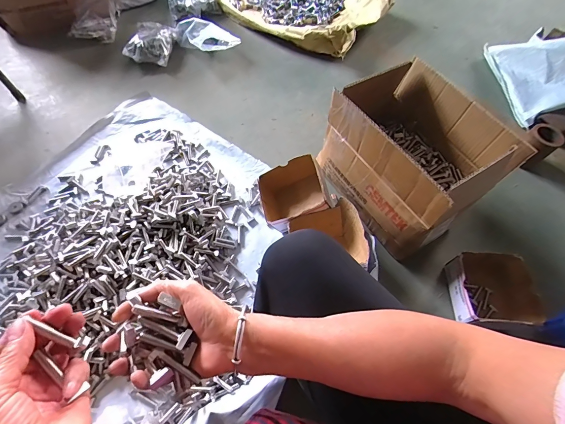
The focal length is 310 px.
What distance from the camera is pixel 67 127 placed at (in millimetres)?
902

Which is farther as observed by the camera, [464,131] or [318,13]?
[318,13]

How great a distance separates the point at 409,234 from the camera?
0.664m

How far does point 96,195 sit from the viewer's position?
79.9 cm

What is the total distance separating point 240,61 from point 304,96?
0.270 meters

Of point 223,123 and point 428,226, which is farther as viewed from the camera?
point 223,123

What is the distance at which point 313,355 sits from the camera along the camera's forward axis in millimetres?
286

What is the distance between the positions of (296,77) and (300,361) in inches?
38.40

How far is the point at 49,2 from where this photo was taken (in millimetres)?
1035

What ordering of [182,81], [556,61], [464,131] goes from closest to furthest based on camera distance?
[464,131]
[556,61]
[182,81]

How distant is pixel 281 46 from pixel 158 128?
53.8 centimetres

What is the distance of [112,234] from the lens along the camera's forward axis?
67.6cm

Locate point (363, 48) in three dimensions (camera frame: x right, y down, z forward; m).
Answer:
(0.287, -0.579, 1.096)

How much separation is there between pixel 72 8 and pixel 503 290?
153.3 centimetres

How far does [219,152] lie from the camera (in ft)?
2.907

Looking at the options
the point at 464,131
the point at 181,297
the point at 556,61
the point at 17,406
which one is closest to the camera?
the point at 17,406

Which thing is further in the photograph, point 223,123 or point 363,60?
point 363,60

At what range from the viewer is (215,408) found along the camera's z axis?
54.7 centimetres

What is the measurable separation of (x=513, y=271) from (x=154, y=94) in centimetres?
109.5

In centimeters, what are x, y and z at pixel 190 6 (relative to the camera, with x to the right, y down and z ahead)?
(-32.1, -71.2, 107.6)

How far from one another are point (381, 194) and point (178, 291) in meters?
0.506

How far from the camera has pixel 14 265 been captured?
0.684 m

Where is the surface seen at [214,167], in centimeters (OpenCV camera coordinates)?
(-18.8, -12.3, 85.3)
